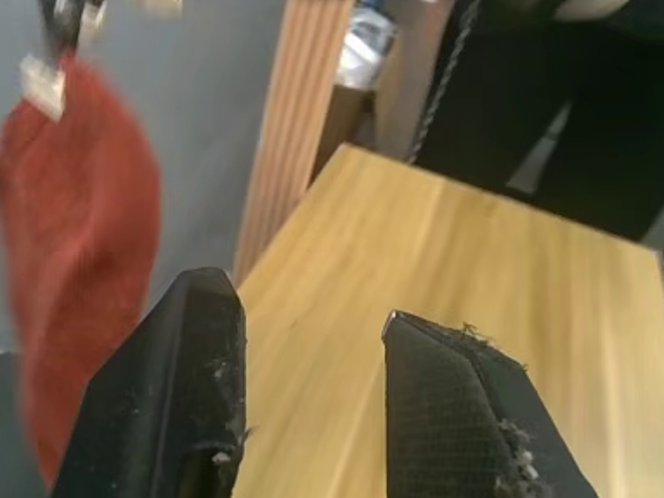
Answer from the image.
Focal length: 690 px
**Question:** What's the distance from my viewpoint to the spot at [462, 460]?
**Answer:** 3 in

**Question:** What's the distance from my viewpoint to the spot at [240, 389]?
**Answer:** 3 in

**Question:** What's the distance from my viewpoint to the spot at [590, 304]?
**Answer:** 18 in

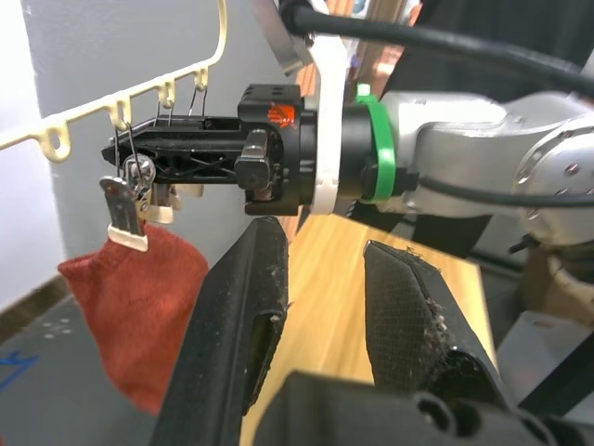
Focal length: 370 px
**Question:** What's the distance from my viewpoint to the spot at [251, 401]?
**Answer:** 3 in

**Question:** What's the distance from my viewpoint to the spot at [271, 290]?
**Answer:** 3 in

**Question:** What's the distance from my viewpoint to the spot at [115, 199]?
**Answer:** 6 in

